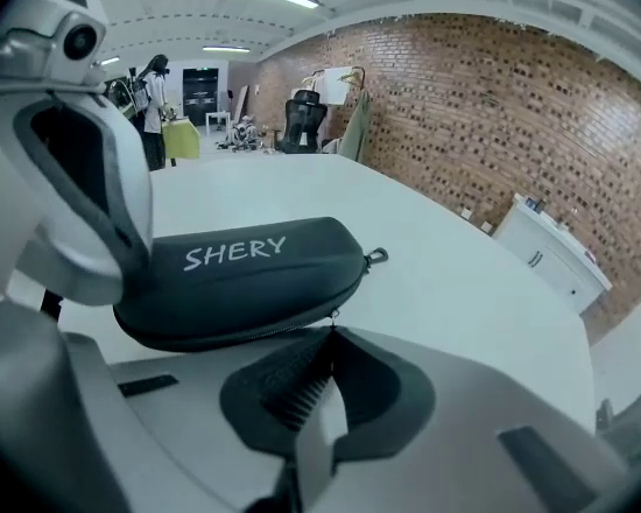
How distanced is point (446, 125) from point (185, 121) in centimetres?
299.8

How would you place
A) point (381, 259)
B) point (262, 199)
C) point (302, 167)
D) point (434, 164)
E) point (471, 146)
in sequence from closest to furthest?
point (381, 259)
point (262, 199)
point (302, 167)
point (471, 146)
point (434, 164)

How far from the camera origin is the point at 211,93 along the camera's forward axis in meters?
5.02

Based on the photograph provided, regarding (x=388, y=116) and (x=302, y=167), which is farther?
(x=388, y=116)

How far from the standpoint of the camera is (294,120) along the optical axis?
67.67 inches

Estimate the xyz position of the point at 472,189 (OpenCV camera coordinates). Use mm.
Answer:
(1490, -634, 1308)

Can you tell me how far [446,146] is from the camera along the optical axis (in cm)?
133.7

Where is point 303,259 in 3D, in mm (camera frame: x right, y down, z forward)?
(-10, 2, 108)

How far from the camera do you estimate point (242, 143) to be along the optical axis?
10.771 feet

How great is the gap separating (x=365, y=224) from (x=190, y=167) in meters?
0.47

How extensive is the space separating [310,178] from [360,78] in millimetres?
2130

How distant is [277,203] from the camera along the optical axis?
0.27m

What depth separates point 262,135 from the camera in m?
3.54

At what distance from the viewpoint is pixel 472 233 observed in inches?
10.32

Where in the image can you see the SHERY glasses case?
(241, 283)

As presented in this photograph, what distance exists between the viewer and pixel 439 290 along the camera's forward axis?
6.56 inches

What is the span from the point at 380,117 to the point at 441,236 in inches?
92.88

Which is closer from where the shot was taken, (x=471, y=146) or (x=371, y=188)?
(x=371, y=188)
